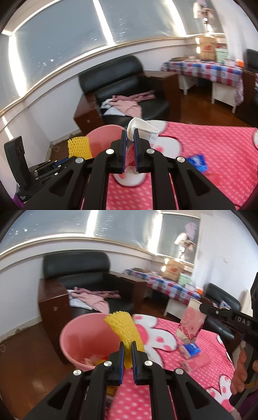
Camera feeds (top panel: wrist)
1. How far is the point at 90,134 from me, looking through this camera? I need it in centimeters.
42.5 cm.
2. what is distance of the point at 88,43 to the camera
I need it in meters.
1.014 m.
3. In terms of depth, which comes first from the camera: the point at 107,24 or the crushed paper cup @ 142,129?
The crushed paper cup @ 142,129.
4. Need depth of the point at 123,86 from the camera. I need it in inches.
43.5 in.
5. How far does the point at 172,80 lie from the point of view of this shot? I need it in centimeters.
75.1 cm.
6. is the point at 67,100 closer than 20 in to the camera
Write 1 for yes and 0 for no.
0
